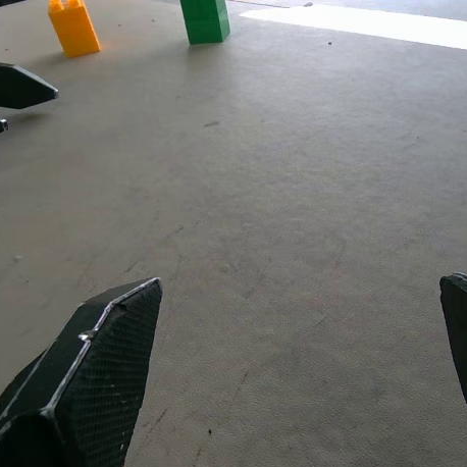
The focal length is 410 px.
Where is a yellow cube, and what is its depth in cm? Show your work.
Position in the image: (73, 26)
Edge pixels: (55, 32), (91, 19)
Apparent span = √((91 - 55)² + (32 - 19)²) = 38 px
Physical span ≈ 3.4 cm
Distance from the camera = focal length × physical span / apparent span = 410 × 3.4 / 38 = 36.7 cm
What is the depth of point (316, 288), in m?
0.146
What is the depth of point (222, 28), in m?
0.349
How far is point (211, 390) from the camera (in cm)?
12.2
